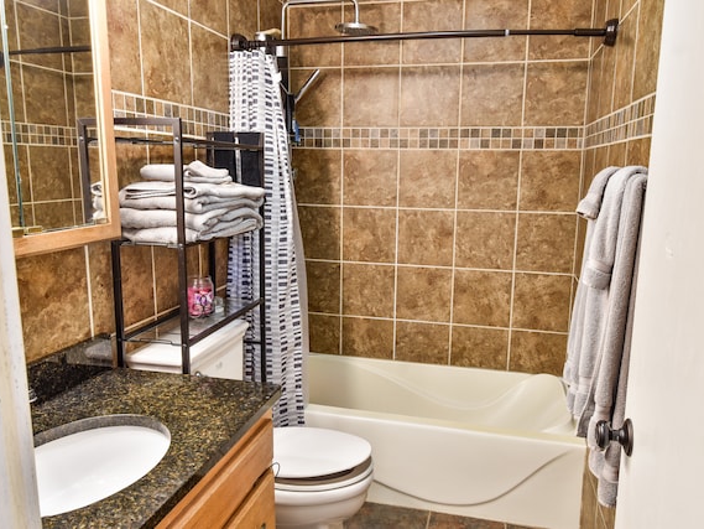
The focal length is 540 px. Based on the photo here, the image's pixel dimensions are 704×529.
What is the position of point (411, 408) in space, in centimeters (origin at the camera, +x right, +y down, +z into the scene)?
(31, 76, 285)

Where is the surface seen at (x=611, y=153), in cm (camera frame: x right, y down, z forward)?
(91, -39, 188)

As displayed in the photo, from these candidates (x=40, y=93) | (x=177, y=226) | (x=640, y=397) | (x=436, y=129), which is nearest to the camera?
(x=640, y=397)

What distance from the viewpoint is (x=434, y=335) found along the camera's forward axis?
2.86m

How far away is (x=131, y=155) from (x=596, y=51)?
1.96m

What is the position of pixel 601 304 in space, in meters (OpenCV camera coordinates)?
(0.58, 0.09, 1.24)

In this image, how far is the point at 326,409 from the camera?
7.87 feet

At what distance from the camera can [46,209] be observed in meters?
1.29

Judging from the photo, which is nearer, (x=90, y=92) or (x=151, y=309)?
(x=90, y=92)

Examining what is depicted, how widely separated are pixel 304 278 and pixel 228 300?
0.48 metres

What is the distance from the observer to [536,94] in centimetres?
255

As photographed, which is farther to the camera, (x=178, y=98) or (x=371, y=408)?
(x=371, y=408)

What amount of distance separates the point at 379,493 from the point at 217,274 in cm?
117

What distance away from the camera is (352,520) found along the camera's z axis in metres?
2.23

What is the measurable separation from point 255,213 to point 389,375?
1314 mm

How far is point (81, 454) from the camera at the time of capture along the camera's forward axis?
47.6 inches

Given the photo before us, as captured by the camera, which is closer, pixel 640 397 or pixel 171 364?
pixel 640 397

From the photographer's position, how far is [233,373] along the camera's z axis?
77.7 inches

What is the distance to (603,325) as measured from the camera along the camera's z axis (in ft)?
3.98

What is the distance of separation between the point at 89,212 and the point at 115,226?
87 mm

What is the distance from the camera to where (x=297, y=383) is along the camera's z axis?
2.37 metres

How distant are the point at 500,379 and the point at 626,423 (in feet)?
6.11

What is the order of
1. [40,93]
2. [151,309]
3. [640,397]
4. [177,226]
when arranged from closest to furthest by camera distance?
[640,397] → [40,93] → [177,226] → [151,309]
